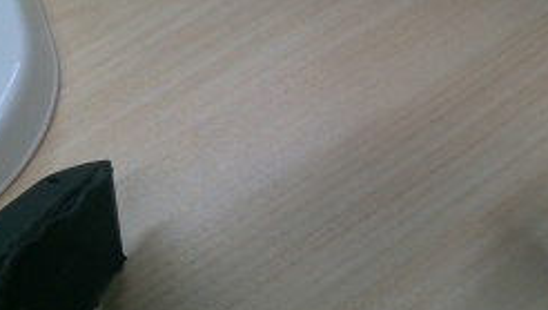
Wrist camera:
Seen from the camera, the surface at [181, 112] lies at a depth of 4.7 inches.
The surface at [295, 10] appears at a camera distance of 5.2 inches.
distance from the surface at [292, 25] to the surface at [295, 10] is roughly 0.2 inches
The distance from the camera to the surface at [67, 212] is 2.9 inches.
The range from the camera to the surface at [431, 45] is 4.9 inches.
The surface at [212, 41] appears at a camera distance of 5.1 inches.
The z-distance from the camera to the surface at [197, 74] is 4.9 inches.
